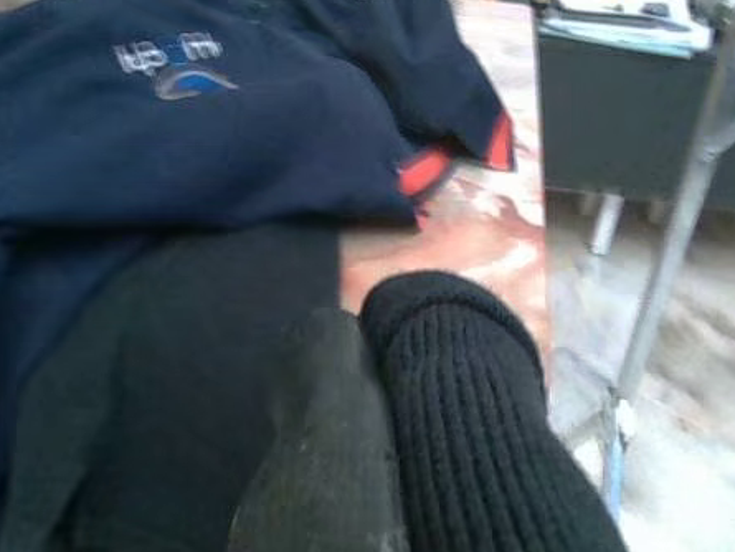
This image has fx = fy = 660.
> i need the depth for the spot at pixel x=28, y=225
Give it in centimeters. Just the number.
20.3
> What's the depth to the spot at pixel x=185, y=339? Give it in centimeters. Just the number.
20.4
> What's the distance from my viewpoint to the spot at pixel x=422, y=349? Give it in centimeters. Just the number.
7.9
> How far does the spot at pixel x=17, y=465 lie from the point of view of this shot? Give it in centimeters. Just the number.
18.8
